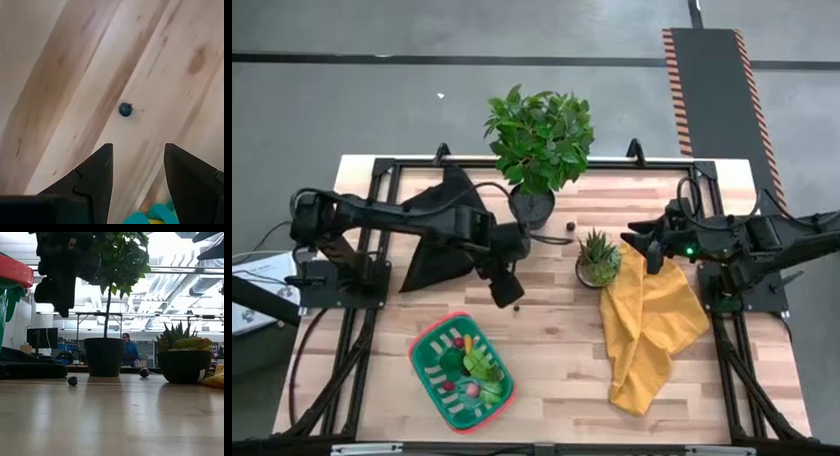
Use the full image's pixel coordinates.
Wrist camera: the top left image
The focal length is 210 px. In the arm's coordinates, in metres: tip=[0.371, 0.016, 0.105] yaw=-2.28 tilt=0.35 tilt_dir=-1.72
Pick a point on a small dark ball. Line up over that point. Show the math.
Small dark ball: pixel (125, 110)
Spot straight below the gripper: (99, 118)
Error right in the picture: about 0.025 m
Error up in the picture: about 0.009 m
Picture right, in the arm's axes = (cos(yaw), sin(yaw)) = (cos(-2.28), sin(-2.28)) = (-0.651, -0.759)
Picture up, in the arm's axes = (-sin(yaw), cos(yaw)) = (0.759, -0.651)
Move = error right * picture right + error up * picture up = 0.025 * (-0.651, -0.759) + 0.009 * (0.759, -0.651) = (-0.009, -0.025) m
Goal = tip + move = (0.371, 0.016) + (-0.009, -0.025) = (0.362, -0.009) m
Length of the move = sqrt((-0.009)^2 + (-0.025)^2) = 0.027 m
Lined up to begin with (within 0.02 m)? 0.027 >= 0.02, so no
